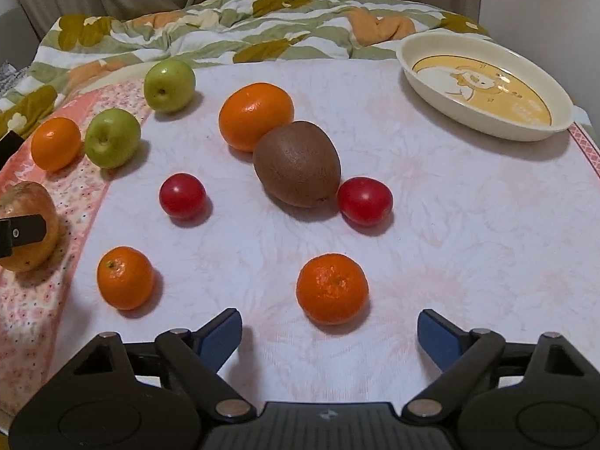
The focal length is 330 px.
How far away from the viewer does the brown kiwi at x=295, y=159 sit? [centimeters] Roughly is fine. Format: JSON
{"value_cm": 19}

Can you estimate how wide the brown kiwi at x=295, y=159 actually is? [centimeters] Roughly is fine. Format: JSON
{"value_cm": 5}

